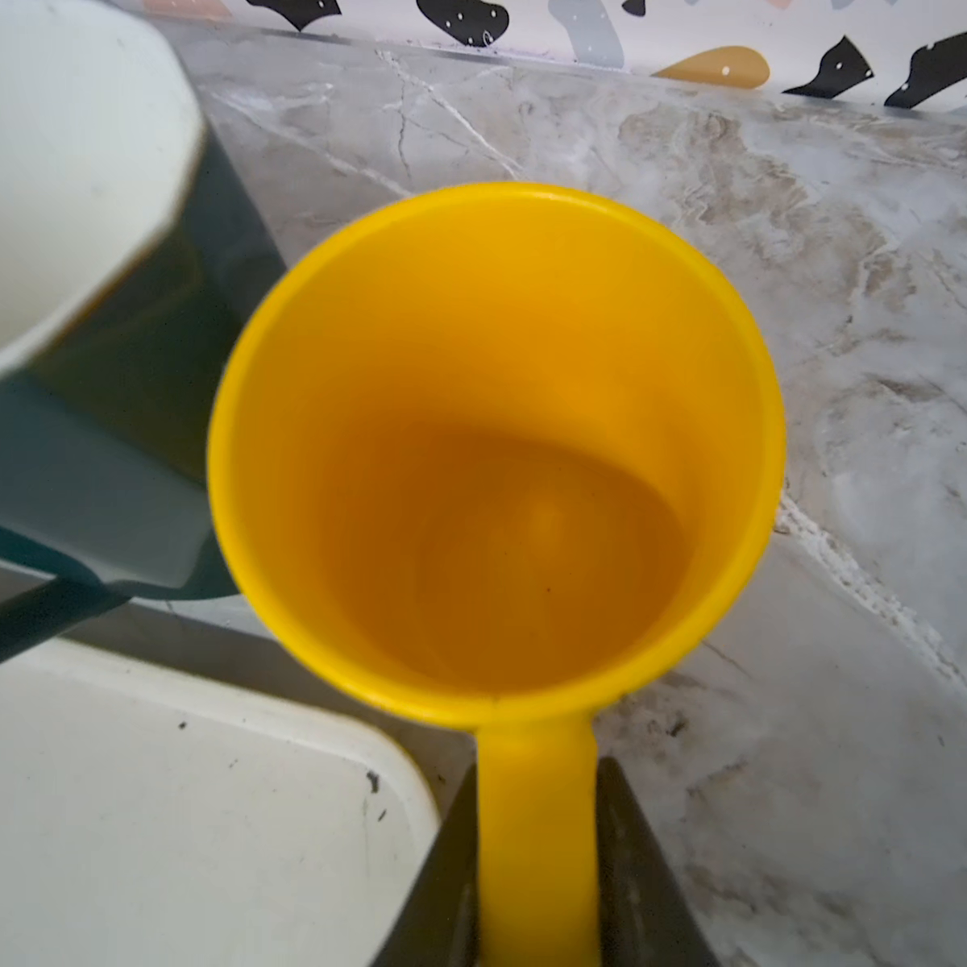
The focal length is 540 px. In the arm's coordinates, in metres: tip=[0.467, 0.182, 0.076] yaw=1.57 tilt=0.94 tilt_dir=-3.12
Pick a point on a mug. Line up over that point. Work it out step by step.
Mug: at (36, 122)
Where the gripper would land: (536, 788)
Gap right in the picture ≈ -0.090 m
Gap up in the picture ≈ 0.103 m
Picture right, in the arm's axes = (cos(yaw), sin(yaw)) = (cos(1.57), sin(1.57)) = (0.001, 1.000)
Picture up, in the arm's axes = (-sin(yaw), cos(yaw)) = (-1.000, 0.001)
Move = gap right * picture right + gap up * picture up = -0.090 * (0.001, 1.000) + 0.103 * (-1.000, 0.001) = (-0.103, -0.090) m
Goal = tip + move = (0.467, 0.182) + (-0.103, -0.090) = (0.364, 0.092) m
Length of the move = sqrt((-0.103)^2 + (-0.090)^2) = 0.137 m
Lined up before the move (within 0.02 m)? 0.137 >= 0.02, so no
